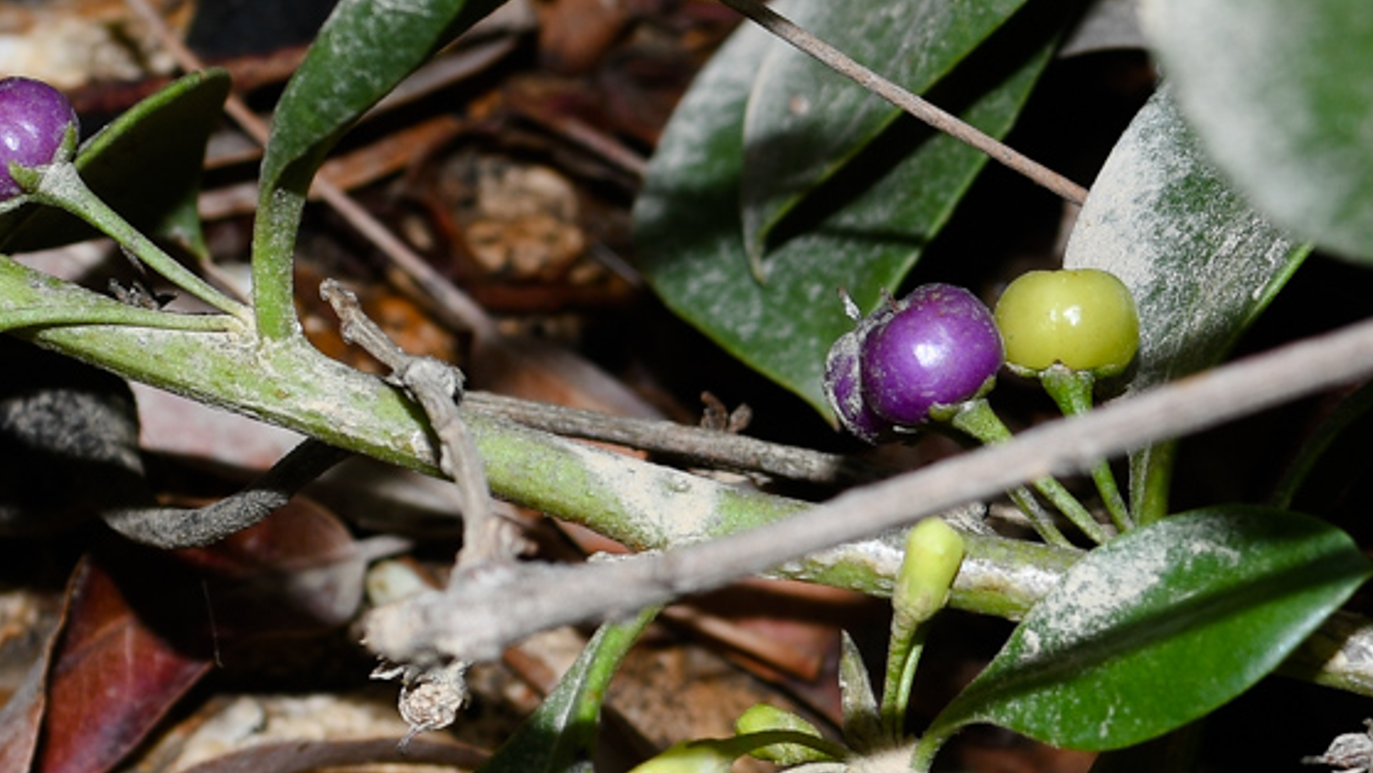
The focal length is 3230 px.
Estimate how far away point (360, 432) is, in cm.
16.8
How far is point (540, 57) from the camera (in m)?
0.250
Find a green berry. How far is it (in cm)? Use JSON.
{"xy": [1069, 321], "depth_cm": 16.7}
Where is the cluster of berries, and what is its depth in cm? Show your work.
Pixel: (975, 345)
Endpoints: (827, 387), (1133, 301)
Size in pixels = √((1133 − 827)² + (387 − 301)²) = 318 px
True size ≈ 1.6 cm
Distance from the camera = focal length × true size ÷ size in pixels = 3230 × 1.6 ÷ 318 = 16.3 cm
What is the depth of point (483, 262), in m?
0.238
